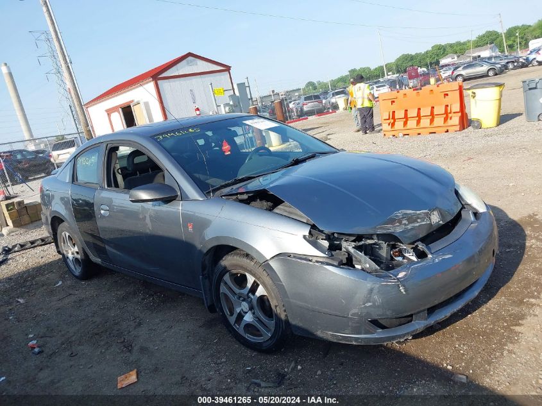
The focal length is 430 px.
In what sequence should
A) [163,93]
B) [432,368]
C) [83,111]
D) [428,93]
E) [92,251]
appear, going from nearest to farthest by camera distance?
[432,368] → [92,251] → [428,93] → [83,111] → [163,93]

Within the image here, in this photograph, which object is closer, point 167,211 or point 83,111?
point 167,211

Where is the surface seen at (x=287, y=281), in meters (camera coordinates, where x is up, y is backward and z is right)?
(-0.49, -2.66, 0.10)

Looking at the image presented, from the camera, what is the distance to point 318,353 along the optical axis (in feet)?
9.73

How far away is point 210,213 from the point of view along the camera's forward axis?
10.3 ft

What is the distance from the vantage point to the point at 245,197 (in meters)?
3.09

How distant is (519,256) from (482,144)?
5.46 meters

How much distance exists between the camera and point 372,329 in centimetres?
250

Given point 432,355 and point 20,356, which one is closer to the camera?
point 432,355

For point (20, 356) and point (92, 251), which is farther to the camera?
point (92, 251)

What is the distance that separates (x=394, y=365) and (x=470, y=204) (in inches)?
53.7

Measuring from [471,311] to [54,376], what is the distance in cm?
321

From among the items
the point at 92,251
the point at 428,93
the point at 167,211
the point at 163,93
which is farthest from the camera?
the point at 163,93

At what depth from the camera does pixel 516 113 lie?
11.4 meters

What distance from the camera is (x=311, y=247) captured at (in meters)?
2.57

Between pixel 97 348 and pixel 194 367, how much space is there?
3.54 feet

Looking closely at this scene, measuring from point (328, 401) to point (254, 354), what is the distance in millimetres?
744

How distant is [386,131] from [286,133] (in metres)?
8.04

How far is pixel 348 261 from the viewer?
255 cm

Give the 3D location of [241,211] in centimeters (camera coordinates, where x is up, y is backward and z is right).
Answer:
(-6, -297, -21)

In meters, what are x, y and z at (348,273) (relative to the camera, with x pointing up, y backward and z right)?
(-0.41, -2.46, 0.45)

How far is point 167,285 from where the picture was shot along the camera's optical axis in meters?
3.74

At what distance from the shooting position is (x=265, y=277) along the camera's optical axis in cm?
279
